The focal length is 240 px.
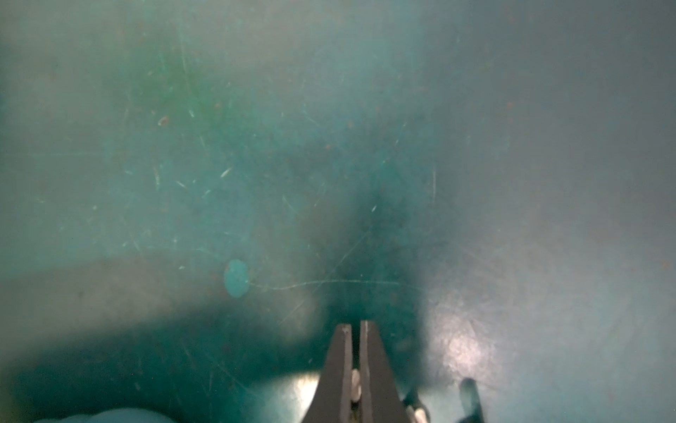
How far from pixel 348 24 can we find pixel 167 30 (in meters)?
0.083

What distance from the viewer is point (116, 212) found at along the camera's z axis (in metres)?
0.110

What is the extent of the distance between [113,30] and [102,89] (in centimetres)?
2.6

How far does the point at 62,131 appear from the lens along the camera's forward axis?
11.4cm

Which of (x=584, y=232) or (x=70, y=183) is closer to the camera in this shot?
(x=584, y=232)

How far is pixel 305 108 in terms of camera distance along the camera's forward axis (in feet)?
0.335

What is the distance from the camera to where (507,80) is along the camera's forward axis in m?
0.095

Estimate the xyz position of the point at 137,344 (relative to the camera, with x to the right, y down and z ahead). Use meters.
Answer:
(-0.092, 0.057, 0.108)

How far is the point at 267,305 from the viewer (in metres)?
0.103

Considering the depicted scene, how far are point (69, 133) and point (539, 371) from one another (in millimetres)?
230

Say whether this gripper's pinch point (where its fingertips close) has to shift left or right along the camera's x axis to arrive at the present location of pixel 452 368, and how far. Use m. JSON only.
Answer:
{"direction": "right", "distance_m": 0.042}

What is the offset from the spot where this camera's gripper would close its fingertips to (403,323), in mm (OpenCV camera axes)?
(22, -7, 3)

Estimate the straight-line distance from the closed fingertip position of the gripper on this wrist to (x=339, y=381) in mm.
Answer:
26

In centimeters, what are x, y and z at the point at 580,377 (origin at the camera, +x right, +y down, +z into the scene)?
(9.5, 6.1, 9.3)

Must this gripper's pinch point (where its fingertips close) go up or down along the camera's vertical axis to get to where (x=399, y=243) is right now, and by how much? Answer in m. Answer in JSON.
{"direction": "up", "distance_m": 0.038}

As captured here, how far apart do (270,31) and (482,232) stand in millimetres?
120

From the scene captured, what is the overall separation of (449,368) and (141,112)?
0.171 meters

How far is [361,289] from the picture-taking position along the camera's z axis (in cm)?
9.9

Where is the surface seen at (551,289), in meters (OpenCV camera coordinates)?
(0.085, 0.029, 0.093)

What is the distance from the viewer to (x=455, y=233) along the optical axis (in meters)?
0.096

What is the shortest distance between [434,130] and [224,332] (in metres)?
0.121

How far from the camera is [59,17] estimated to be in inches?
4.49

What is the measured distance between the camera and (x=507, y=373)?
0.310 feet
